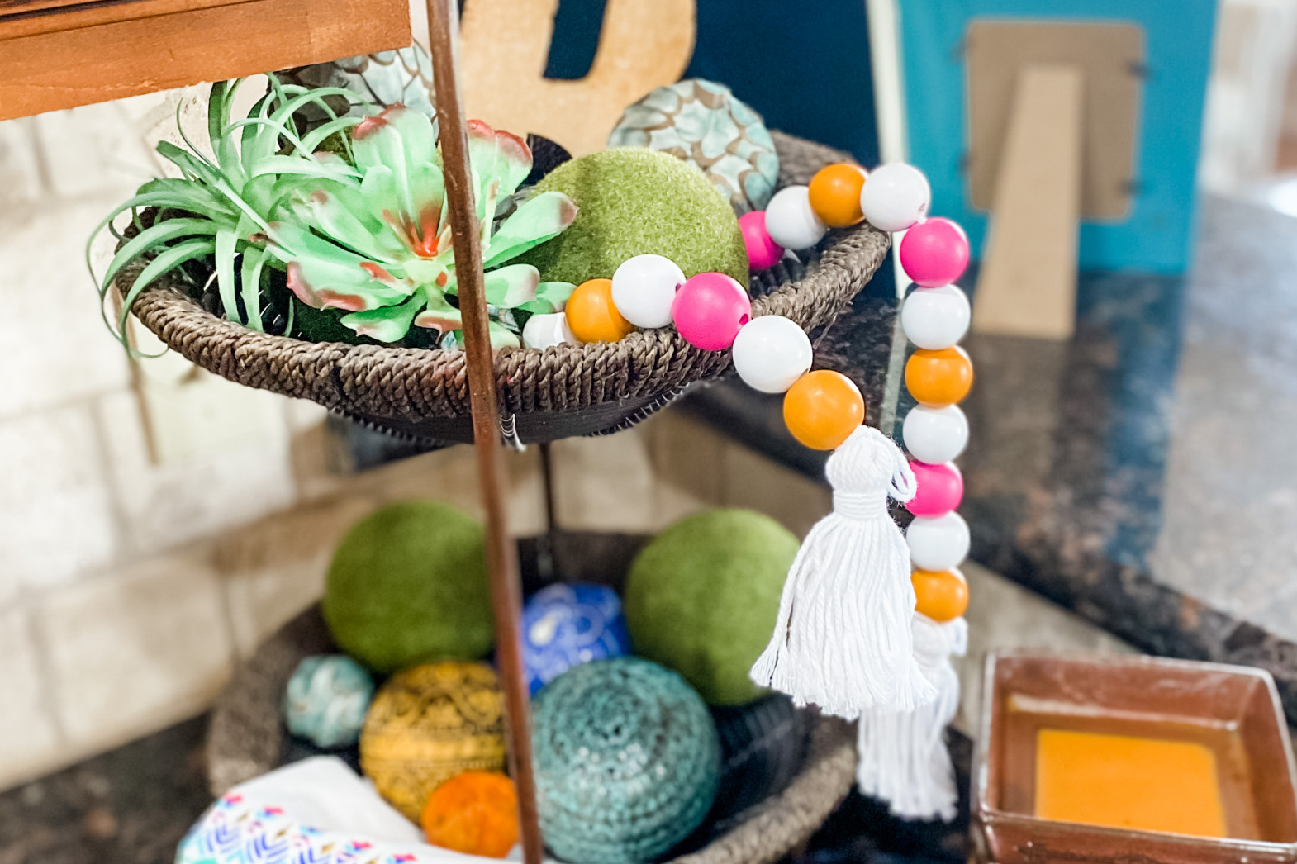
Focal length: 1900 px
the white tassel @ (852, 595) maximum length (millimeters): 93
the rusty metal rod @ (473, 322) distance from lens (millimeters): 553
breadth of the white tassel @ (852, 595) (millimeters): 41
